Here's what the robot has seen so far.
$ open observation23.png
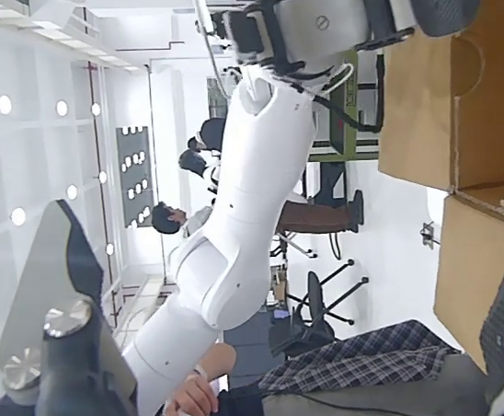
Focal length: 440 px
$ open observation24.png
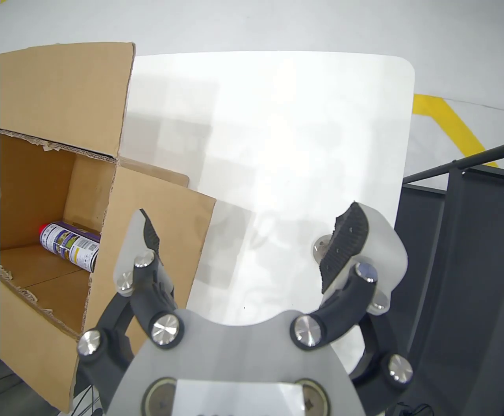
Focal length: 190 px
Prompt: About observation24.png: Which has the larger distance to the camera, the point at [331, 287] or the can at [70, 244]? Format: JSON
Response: {"estimate": "can at [70, 244]"}

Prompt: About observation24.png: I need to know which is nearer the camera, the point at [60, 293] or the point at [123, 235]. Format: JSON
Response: {"estimate": "point at [123, 235]"}

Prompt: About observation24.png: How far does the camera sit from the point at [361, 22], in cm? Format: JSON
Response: {"estimate_cm": 87}

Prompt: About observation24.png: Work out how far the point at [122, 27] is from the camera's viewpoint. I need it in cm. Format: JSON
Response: {"estimate_cm": 115}

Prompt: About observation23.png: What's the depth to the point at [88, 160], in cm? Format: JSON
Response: {"estimate_cm": 687}

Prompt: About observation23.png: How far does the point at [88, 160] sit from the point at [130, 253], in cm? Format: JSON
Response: {"estimate_cm": 154}

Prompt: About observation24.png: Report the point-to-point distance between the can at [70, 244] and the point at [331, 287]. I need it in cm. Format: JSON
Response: {"estimate_cm": 45}

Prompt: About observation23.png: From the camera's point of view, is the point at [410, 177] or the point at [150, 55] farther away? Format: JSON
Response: {"estimate": "point at [150, 55]"}

